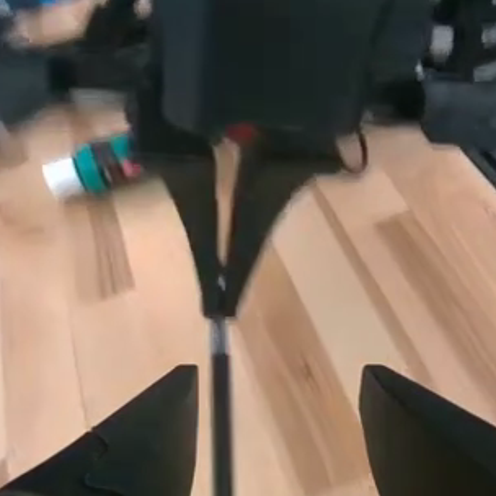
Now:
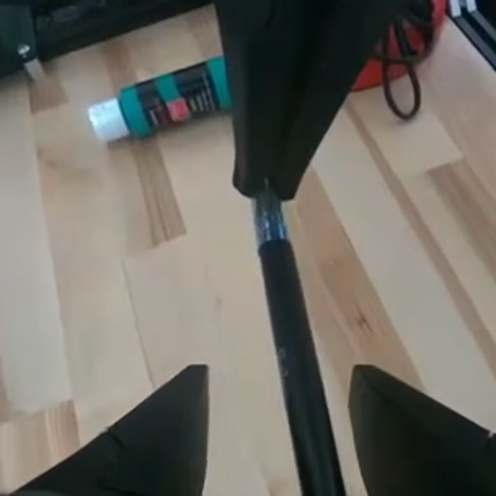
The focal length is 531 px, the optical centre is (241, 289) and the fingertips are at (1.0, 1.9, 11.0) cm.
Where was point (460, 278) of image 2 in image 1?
[406, 327]
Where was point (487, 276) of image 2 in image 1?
[432, 325]
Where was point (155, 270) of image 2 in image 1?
[102, 322]
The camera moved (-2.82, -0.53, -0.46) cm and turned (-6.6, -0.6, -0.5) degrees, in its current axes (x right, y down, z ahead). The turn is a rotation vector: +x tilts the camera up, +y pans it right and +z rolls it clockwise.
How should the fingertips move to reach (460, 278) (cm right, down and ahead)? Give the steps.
Same point in image 1: (406, 327)
Lens distortion: small
With the camera's turn undone = (406, 327) rotated by (6.6, 0.6, 0.5) degrees = (412, 267)
Shift in x = 412 - 460 = -48 px
Pixels from centre = 412 - 241 = 171 px
Depth = (focal length * move right - pixels from centre * move ahead) / shift = (531 * (-2.82) - 171 * (-0.46)) / (-48) = (-1497.42 - (-78.66)) / (-48) = -1418.76 / (-48) = 29.6 cm
Right of the camera = (x - centre x) * depth / focal length = (460 - 241) * 29.6 / 531 = 12.2 cm
Down from the camera = (y - centre y) * depth / focal length = (278 - 289) * 29.6 / 531 = -0.6 cm
Offset = (right, down, depth) - fingertips = (12.2, -0.6, 29.6) - (1.0, 1.9, 11.0) = (11.2, -2.5, 18.6) cm
Would closing now pinch that exact spot? no
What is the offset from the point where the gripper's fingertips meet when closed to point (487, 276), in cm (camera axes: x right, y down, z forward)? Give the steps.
Same point in image 1: (432, 325)
Lens distortion: small
With the camera's turn undone = (432, 325) rotated by (6.6, 0.6, 0.5) degrees = (438, 265)
Shift in x = 438 - 487 = -49 px
Pixels from centre = 438 - 241 = 197 px
Depth = (focal length * move right - pixels from centre * move ahead) / shift = (531 * (-2.82) - 197 * (-0.46)) / (-49) = (-1497.42 - (-90.62)) / (-49) = -1406.8 / (-49) = 28.7 cm
Right of the camera = (x - centre x) * depth / focal length = (487 - 241) * 28.7 / 531 = 13.3 cm
Down from the camera = (y - centre y) * depth / focal length = (276 - 289) * 28.7 / 531 = -0.7 cm
Offset = (right, down, depth) - fingertips = (13.3, -0.7, 28.7) - (1.0, 1.9, 11.0) = (12.3, -2.6, 17.7) cm
Would closing now pinch that exact spot? no
